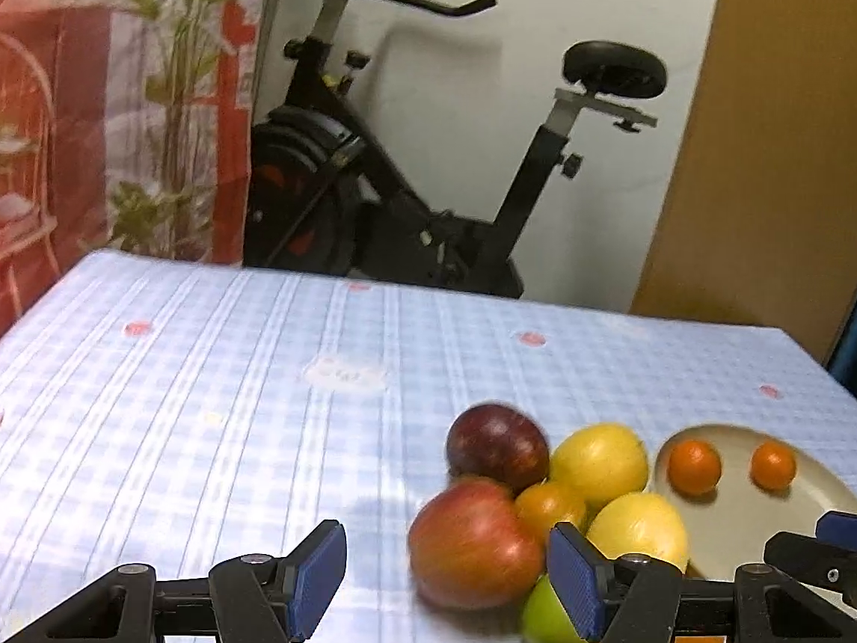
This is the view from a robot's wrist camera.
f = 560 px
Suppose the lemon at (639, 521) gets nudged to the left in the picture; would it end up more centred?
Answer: Yes
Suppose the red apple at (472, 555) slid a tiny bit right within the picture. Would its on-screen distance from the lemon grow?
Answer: No
